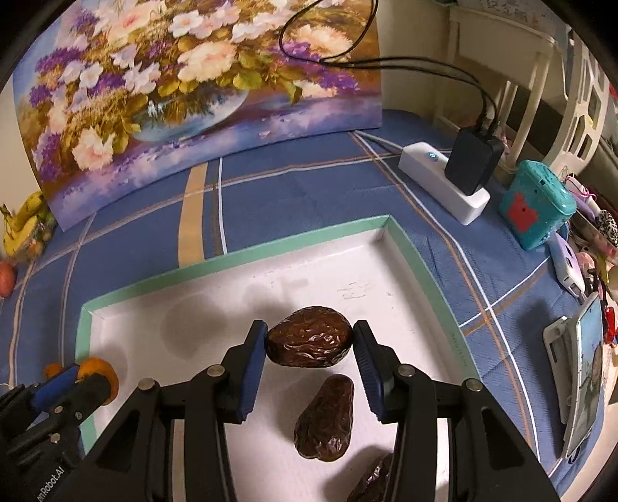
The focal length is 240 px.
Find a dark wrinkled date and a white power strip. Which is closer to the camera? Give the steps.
Dark wrinkled date: pixel (309, 341), depth ≈ 10.3 cm
White power strip: pixel (444, 185), depth ≈ 21.2 cm
Depths: 10.3 < 21.2
Answer: dark wrinkled date
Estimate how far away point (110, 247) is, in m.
0.212
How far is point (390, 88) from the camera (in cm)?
34.2
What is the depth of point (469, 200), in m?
0.196
